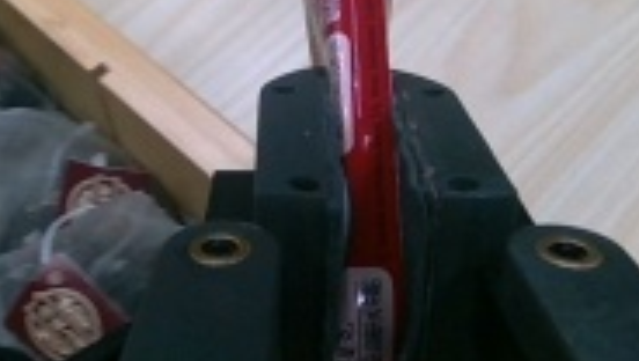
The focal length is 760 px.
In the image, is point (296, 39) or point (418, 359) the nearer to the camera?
point (418, 359)

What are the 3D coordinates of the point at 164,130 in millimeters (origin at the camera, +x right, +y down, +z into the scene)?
(-33, -11, 160)

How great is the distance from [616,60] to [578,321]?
0.751 feet

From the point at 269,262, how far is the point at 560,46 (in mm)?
229

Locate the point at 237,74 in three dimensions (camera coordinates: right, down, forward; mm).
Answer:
(-29, -37, 262)

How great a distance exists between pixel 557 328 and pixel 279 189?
1.18 inches

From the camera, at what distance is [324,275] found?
0.267 feet

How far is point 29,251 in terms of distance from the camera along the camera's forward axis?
0.495 feet

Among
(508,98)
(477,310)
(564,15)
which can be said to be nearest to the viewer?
(477,310)

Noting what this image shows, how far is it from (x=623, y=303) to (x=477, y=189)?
1.9cm

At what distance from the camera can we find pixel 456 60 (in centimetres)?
26.8

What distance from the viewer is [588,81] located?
0.871 ft

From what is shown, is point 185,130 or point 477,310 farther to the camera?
point 185,130

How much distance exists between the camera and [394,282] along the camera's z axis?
89 millimetres

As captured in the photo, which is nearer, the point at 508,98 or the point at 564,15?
the point at 508,98

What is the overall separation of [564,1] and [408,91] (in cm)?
20.4

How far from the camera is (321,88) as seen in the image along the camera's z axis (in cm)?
9.8

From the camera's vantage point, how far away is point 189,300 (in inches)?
2.60

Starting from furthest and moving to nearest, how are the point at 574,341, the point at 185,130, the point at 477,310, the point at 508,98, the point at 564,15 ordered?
the point at 564,15, the point at 508,98, the point at 185,130, the point at 477,310, the point at 574,341

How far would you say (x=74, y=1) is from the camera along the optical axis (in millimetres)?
179

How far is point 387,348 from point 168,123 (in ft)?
0.29

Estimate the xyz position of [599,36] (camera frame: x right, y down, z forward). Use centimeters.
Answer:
(10.2, -5.3, 27.6)

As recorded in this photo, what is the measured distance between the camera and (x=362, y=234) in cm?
9.0
